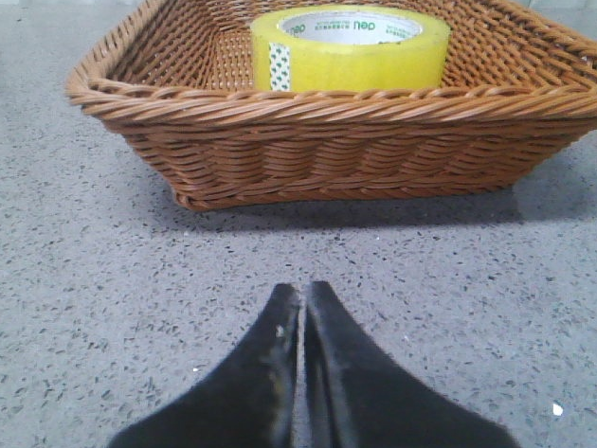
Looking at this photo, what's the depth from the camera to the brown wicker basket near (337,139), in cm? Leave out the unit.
18.6

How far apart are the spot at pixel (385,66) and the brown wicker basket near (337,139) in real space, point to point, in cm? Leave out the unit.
6.2

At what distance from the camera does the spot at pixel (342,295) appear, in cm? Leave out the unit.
18.5

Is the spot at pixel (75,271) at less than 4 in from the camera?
no

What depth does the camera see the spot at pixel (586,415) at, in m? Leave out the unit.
0.146

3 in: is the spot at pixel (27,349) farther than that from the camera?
yes

